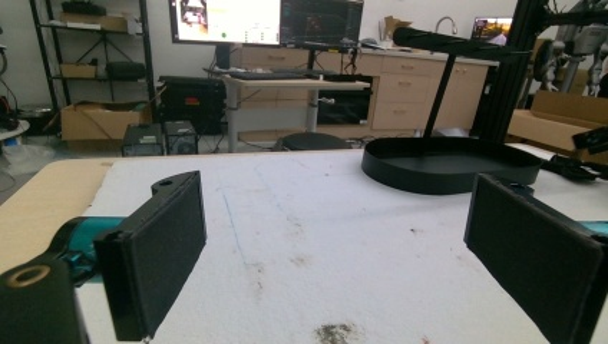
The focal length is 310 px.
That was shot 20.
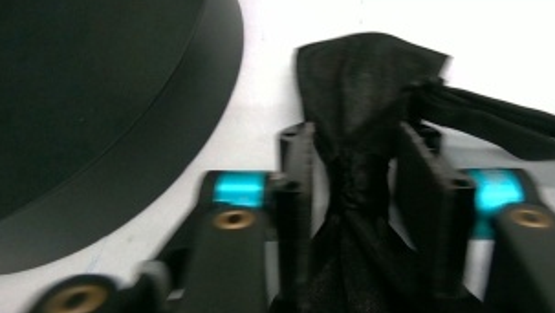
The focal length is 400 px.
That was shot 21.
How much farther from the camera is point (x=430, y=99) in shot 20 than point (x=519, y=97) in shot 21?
10.0 feet.
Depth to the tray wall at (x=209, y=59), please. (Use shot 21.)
0.4 feet.
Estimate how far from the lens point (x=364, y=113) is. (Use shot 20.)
10.0 feet.
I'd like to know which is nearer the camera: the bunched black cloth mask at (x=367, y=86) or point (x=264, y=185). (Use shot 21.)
Point (x=264, y=185).
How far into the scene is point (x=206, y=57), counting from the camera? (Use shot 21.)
0.4 feet.
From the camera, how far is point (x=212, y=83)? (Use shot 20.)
8.4 feet.
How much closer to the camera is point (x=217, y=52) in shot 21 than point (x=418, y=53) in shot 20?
9.3 feet.
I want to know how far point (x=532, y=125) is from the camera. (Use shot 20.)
6.2 feet.
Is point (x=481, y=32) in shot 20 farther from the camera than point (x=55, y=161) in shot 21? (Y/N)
Y.
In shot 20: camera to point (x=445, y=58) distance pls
9.9 feet.
